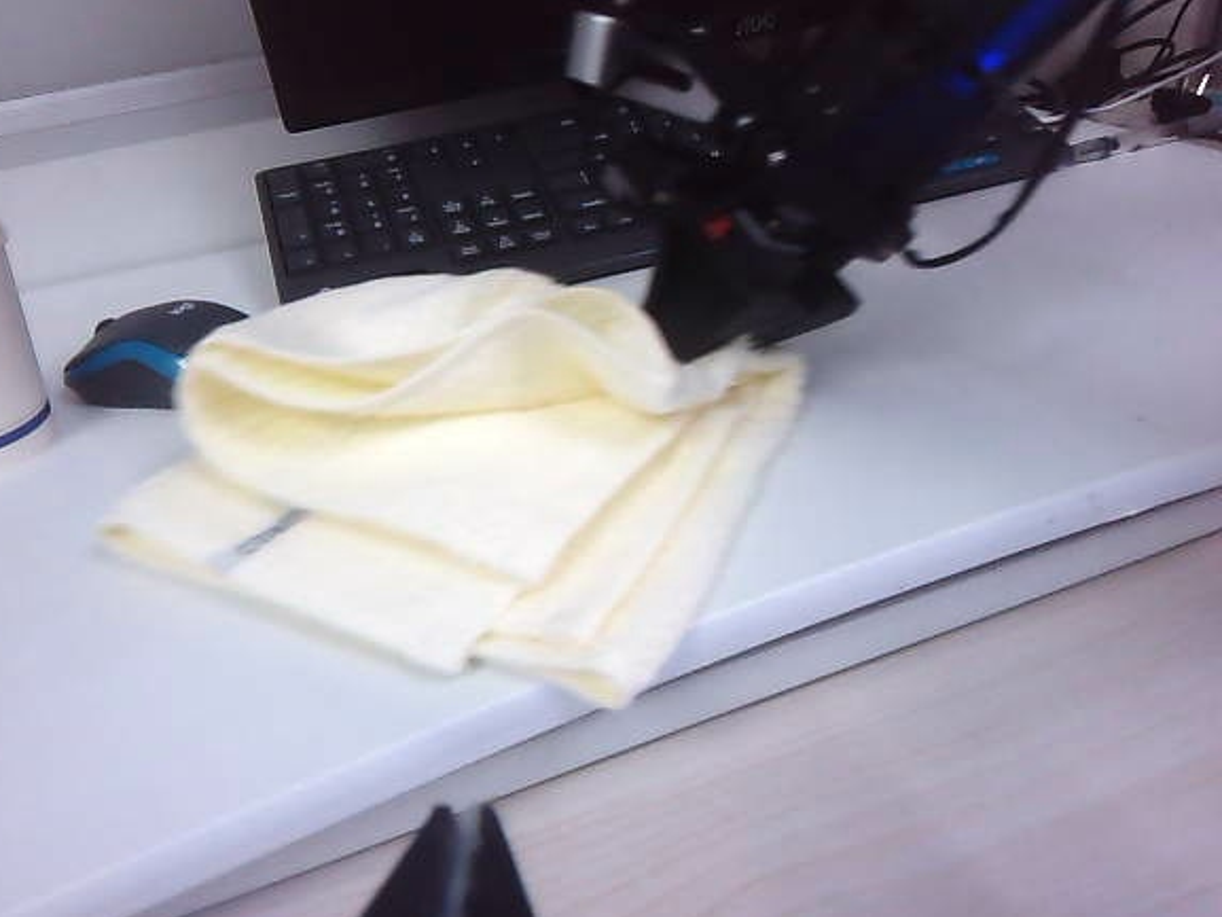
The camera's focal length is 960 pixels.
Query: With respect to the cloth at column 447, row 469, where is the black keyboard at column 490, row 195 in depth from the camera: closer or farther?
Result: farther
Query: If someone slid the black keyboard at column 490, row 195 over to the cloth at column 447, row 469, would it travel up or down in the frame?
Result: down
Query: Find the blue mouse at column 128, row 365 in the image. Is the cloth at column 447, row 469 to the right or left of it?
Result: right
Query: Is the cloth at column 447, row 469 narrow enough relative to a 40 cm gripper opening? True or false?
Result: True
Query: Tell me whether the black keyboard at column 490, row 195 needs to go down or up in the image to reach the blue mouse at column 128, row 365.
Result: down
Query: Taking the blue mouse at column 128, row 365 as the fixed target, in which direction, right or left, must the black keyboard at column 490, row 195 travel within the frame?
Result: left
